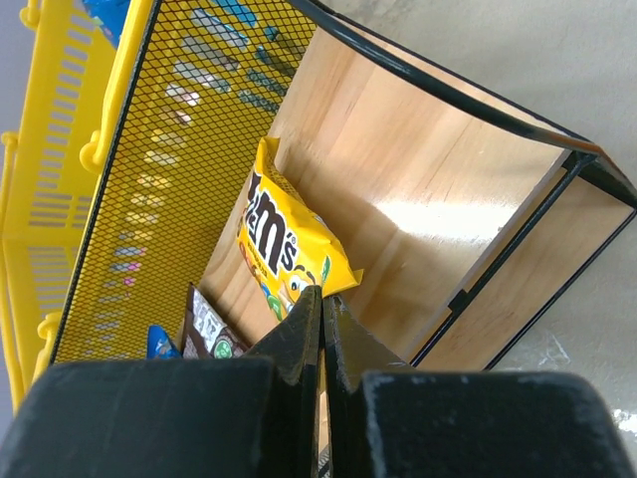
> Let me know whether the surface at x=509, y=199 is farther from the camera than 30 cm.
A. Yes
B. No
B
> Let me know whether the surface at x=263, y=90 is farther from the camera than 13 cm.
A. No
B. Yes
B
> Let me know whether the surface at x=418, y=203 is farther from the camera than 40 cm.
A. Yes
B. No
B
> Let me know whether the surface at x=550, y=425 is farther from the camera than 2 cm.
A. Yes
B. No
A
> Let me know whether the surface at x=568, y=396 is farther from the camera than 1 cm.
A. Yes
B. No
A
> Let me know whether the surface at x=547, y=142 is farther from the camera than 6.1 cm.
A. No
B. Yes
B
